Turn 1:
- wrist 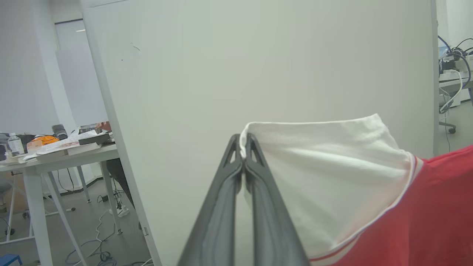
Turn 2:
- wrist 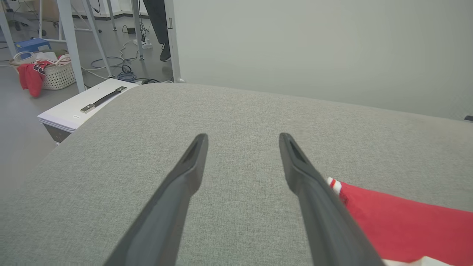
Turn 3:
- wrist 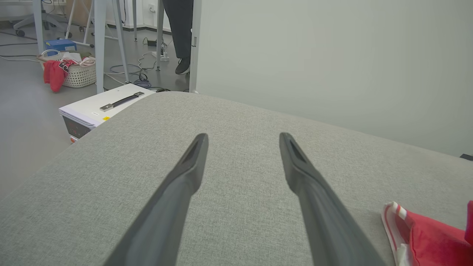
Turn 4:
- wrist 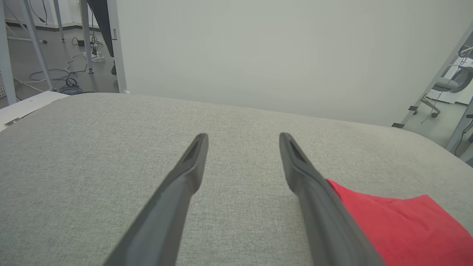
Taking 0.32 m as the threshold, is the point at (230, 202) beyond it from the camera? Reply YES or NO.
NO
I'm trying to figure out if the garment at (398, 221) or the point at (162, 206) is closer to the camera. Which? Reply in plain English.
The closer one is the point at (162, 206).
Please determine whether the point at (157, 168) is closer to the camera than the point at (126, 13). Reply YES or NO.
YES
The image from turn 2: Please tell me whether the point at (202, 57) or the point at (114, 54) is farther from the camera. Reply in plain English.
Looks like the point at (114, 54).
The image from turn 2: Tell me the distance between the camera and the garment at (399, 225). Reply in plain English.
Its depth is about 0.190 m.
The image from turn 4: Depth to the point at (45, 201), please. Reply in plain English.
It's about 0.185 m away.
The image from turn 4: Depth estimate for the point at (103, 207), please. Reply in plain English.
Its depth is about 0.191 m.
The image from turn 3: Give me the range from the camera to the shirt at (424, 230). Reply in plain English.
Looks like 0.197 m.
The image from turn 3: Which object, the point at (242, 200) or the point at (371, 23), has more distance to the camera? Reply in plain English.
I think the point at (371, 23).
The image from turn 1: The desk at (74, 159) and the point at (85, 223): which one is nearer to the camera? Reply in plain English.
The desk at (74, 159) is closest.
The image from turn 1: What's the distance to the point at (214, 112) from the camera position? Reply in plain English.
Maybe 0.577 m.
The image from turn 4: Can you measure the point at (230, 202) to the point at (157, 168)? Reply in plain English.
0.109 m or so.
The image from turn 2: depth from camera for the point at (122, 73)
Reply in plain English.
It's 1.251 m away.
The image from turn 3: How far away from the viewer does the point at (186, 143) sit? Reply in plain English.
Estimated at 0.315 m.
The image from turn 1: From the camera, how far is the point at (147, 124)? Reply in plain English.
Its depth is about 0.564 m.
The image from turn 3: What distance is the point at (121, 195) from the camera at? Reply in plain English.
That's 0.223 m.
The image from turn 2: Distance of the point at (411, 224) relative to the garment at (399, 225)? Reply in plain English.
Somewhere around 0.018 m.
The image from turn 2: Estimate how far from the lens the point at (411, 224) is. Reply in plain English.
I'd estimate 0.193 m.
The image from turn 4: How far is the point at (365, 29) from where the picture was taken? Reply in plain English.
Its depth is about 0.574 m.
